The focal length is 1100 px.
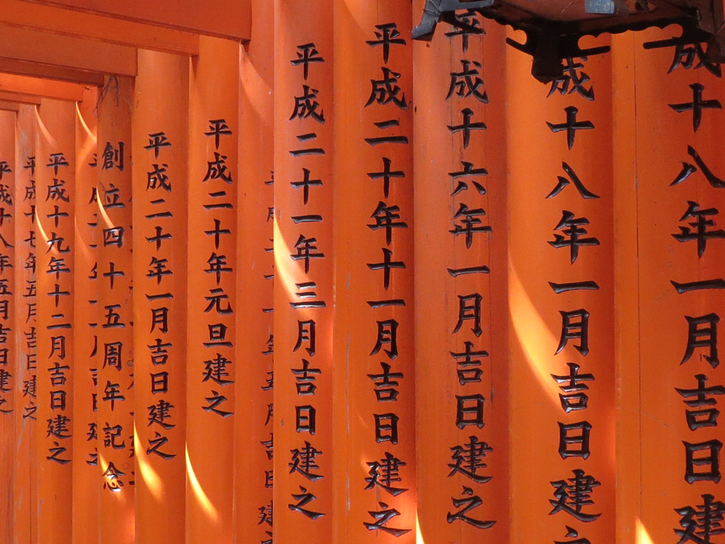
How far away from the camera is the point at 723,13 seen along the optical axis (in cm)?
241

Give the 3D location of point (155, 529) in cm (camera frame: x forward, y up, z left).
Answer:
(512, -119, 96)

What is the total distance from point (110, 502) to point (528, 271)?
10.2 feet

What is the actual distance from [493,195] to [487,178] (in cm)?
6

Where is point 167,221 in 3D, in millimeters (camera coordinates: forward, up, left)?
(5183, 241, 921)

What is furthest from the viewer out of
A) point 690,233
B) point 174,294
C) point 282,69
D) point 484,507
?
point 174,294

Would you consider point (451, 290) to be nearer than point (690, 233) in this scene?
No

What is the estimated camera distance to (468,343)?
3.43m

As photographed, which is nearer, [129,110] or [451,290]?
[451,290]

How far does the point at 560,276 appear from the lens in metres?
3.07

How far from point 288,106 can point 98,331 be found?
2.12m

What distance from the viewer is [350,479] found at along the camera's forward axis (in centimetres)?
371

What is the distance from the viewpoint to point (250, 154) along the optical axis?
15.0ft

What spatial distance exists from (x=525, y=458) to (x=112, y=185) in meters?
3.18

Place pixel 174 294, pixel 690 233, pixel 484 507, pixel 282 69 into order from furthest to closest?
1. pixel 174 294
2. pixel 282 69
3. pixel 484 507
4. pixel 690 233

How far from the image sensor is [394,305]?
3688 millimetres

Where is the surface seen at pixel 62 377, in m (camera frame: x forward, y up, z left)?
(5.96, -0.57, 1.62)

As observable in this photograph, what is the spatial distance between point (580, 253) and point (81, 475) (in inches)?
140

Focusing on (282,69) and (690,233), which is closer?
(690,233)

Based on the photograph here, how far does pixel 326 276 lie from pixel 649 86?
153 centimetres

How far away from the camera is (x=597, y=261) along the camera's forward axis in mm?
3049

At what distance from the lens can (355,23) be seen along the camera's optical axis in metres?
3.76

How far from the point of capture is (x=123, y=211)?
559 centimetres
